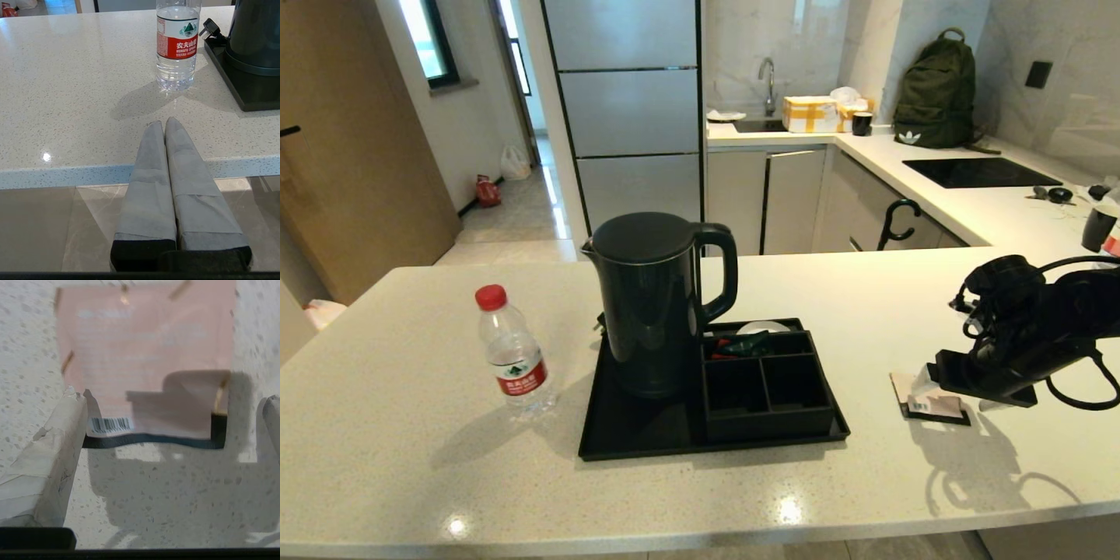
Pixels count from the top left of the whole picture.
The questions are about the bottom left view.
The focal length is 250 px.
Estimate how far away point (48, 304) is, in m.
0.12
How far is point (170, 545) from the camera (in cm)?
17.1
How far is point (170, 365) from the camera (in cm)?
12.4
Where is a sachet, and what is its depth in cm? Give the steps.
Location: (147, 357)
Endpoints: (62, 364), (231, 364)
Size in pixels = 231 - 62 = 169 px
Real size ~ 8.6 cm
Distance from the camera = focal length * real size / size in pixels = 250 * 8.6 / 169 = 12.7 cm
